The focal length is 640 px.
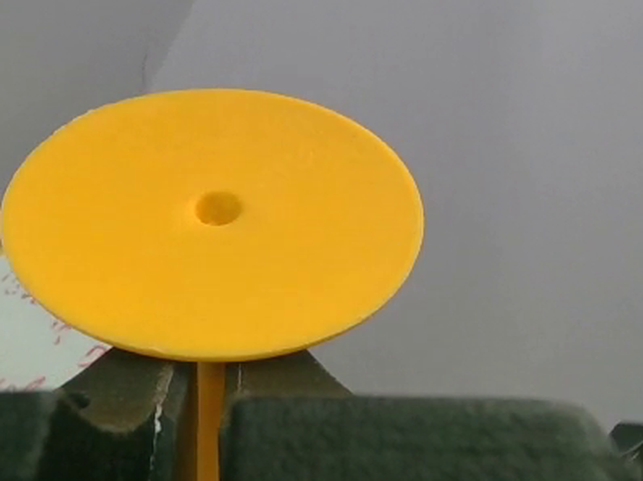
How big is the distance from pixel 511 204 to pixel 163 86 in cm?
44.6

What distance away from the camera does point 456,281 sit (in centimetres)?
68.3

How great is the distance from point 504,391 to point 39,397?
68.3 cm

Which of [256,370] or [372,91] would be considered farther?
[372,91]

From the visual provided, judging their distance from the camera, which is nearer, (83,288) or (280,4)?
(83,288)

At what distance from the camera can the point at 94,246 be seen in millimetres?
100

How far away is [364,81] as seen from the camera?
0.699 meters

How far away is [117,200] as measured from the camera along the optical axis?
0.353 feet

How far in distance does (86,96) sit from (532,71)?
0.492m

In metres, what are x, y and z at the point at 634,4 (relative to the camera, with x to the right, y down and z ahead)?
(0.285, -0.217, 0.597)

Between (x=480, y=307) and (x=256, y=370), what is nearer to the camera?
(x=256, y=370)

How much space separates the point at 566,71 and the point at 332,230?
0.590m

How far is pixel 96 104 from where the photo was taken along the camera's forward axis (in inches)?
29.25

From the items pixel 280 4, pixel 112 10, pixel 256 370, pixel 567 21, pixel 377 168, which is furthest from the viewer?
pixel 280 4

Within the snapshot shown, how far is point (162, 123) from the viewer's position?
0.125 metres

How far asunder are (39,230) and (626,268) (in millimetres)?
619

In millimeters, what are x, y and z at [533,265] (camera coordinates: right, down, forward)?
(208, 24, 654)

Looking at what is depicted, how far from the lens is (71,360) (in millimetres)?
601

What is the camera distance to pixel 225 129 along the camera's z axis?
0.125 m

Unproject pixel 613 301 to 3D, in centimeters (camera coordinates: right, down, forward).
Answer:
(27.2, 5.6, 63.1)

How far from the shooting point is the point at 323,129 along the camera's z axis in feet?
0.418

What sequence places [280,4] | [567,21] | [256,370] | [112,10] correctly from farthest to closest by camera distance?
[280,4], [112,10], [567,21], [256,370]
